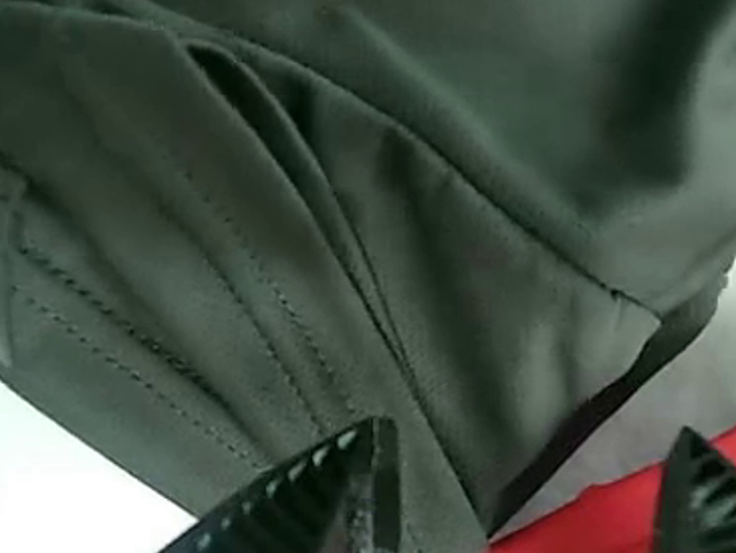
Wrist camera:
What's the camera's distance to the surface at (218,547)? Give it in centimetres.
10.2

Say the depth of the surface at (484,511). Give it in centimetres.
17.0

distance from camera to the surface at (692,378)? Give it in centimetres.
17.3

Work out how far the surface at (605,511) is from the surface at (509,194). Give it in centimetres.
5.6

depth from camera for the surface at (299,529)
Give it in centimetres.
10.7

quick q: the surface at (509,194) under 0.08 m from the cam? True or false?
false

